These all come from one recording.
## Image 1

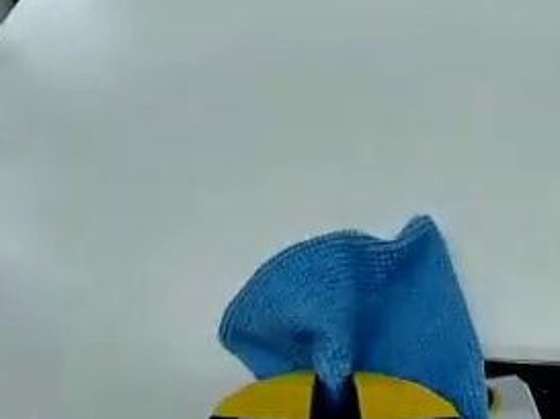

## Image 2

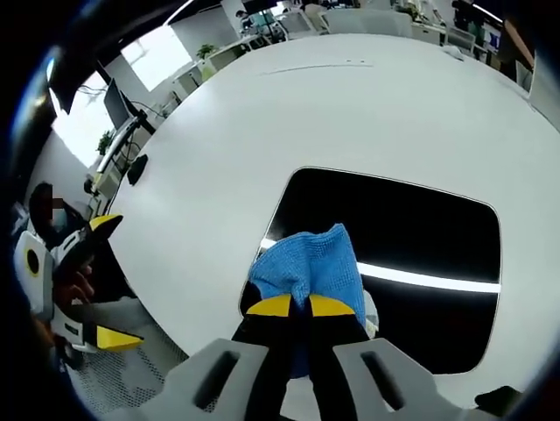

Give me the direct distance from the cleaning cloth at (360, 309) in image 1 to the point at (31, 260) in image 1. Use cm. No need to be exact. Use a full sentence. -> Going straight from the cleaning cloth at (360, 309) in image 1 to the point at (31, 260) in image 1 covers 22 cm.
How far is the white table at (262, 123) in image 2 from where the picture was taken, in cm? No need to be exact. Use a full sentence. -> The z-distance from the camera to the white table at (262, 123) in image 2 is 26 cm.
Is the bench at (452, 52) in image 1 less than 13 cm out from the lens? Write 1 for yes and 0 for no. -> 0
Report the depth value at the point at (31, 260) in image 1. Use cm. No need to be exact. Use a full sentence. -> The estimated depth of the point at (31, 260) in image 1 from the camera is 25 cm.
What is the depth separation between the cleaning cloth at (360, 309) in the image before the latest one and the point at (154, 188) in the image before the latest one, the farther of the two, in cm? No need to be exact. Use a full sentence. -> How much farther the point at (154, 188) in the image before the latest one is than the cleaning cloth at (360, 309) in the image before the latest one from the camera: 11 cm.
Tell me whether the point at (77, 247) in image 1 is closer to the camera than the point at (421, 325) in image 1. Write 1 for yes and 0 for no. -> 0
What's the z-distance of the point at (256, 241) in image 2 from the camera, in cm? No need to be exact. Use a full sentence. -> The camera is separated from the point at (256, 241) in image 2 by 17 cm.
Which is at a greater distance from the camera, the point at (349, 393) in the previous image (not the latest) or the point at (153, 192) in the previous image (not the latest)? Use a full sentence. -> Of the point at (349, 393) in the previous image (not the latest) and the point at (153, 192) in the previous image (not the latest), the one sitting further away is the point at (153, 192) in the previous image (not the latest).
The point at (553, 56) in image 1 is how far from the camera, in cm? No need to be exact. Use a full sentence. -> The scene depth at the point at (553, 56) in image 1 is 16 cm.
